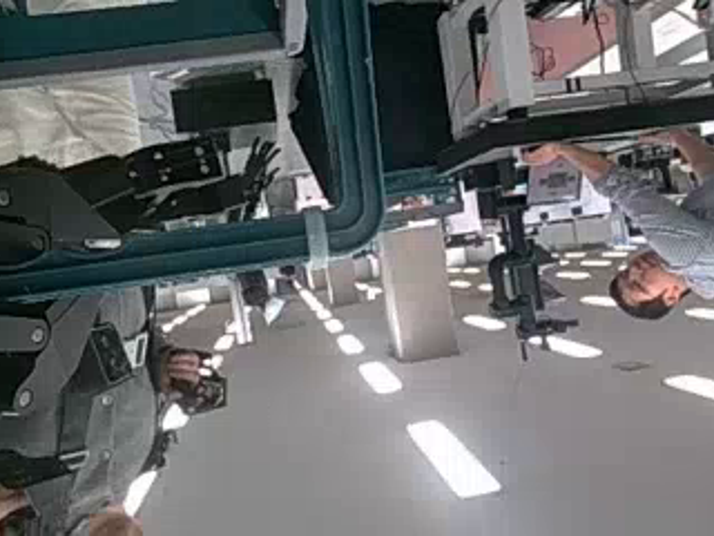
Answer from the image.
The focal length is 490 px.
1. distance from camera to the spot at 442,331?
6.498 m
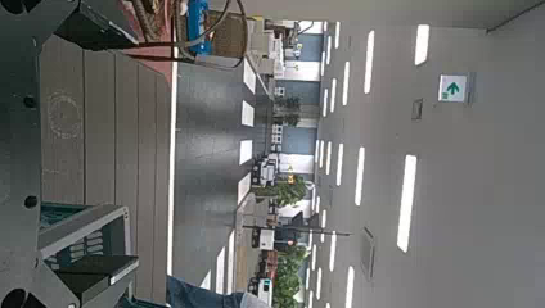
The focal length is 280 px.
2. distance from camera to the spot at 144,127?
0.664 m
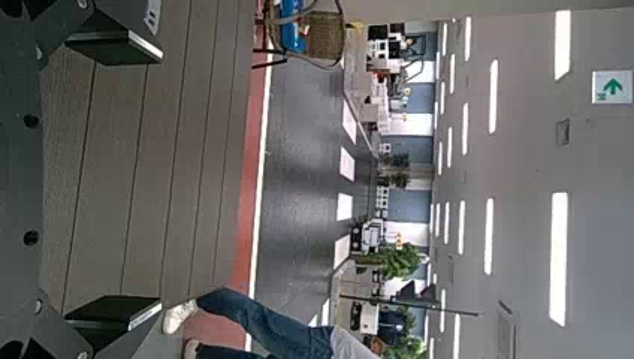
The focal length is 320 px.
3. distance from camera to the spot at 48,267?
0.353 m
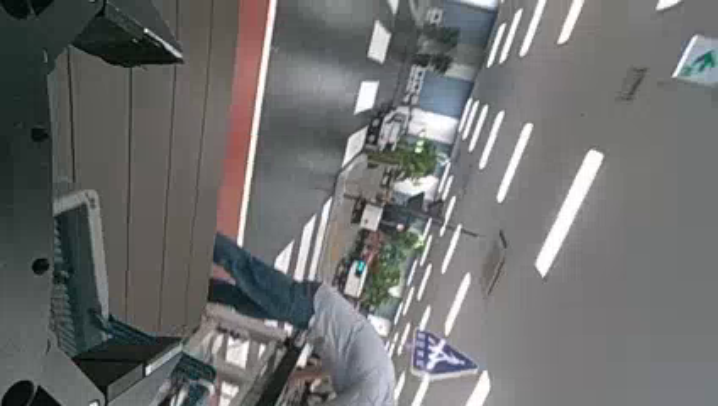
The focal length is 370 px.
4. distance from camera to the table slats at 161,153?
0.571 m
